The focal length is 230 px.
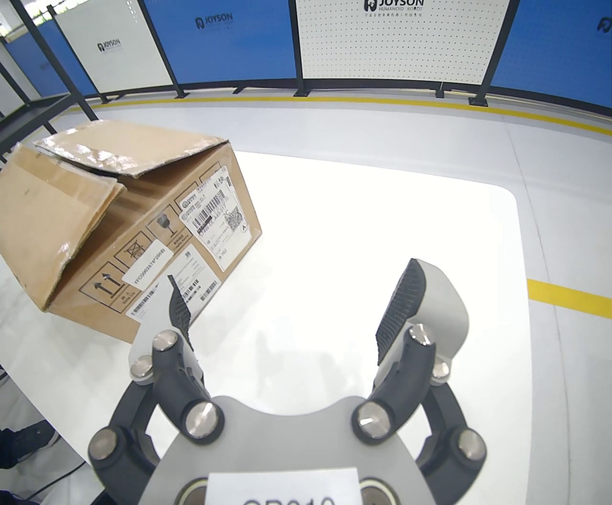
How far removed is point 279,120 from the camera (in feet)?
6.321

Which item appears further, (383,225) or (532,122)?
(532,122)

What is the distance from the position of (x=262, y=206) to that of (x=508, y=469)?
1.489ft

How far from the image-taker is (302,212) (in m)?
0.404

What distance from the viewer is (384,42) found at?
1.684 metres

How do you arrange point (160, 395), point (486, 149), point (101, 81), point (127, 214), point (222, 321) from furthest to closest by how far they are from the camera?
point (101, 81)
point (486, 149)
point (222, 321)
point (127, 214)
point (160, 395)

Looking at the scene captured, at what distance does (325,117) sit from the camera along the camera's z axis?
1.850m

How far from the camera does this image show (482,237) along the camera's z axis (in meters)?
0.330

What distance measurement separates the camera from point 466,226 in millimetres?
345

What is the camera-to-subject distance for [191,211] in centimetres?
25.1

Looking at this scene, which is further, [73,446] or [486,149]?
[486,149]

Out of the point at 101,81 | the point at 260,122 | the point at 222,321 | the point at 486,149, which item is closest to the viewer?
the point at 222,321

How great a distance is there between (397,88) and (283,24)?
109.1 cm

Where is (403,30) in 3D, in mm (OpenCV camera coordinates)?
(774, -1628, 1584)

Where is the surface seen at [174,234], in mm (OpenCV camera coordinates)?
(-133, -16, 246)

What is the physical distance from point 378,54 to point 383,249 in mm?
2178

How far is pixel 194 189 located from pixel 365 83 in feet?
7.579

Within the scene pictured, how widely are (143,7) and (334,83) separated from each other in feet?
6.380

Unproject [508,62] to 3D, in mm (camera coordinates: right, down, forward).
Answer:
(1535, -1373, 1503)

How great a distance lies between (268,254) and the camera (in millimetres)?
364

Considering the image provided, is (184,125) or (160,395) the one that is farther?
(184,125)

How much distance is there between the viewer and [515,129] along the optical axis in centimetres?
146.1

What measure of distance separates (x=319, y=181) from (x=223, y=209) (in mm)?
220
